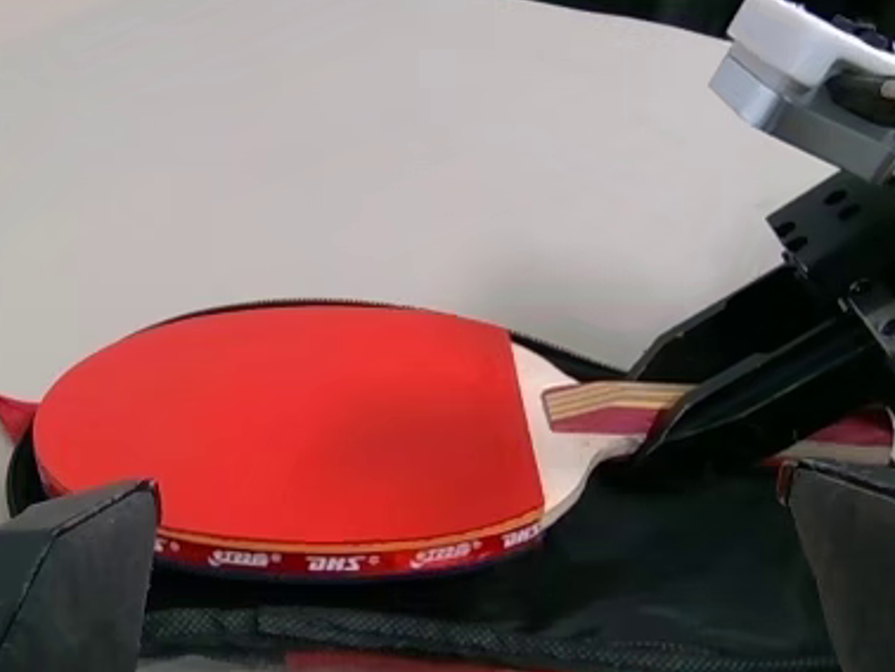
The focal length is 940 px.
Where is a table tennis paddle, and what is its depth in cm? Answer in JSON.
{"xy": [316, 472], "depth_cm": 22.7}
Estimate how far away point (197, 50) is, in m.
0.52
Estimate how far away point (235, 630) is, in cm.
19.2
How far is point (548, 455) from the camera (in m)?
0.24
